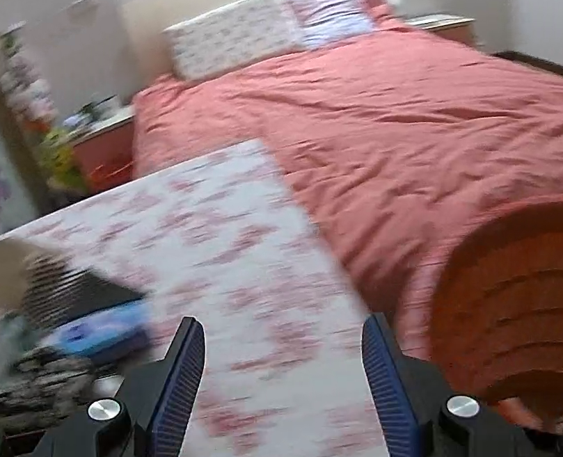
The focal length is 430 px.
The real-world distance between the surface at 35,145 and the surface at 493,121 is approximately 2.26 m.
The real-world distance between the surface at 140,245 and the surface at 227,33 is approximately 1.90 m.
The real-world distance between the surface at 164,124 and the surface at 79,65 is approximately 0.97 m.
